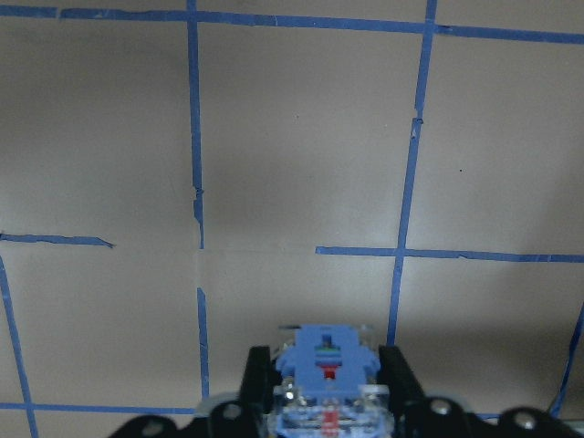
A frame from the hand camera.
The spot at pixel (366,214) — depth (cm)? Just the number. 48.9
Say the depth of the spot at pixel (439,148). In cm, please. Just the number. 46.7
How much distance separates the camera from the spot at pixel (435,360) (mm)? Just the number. 552
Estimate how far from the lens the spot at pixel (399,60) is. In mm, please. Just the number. 438
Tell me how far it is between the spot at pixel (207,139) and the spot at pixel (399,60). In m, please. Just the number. 0.219
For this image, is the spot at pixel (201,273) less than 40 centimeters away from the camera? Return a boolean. False
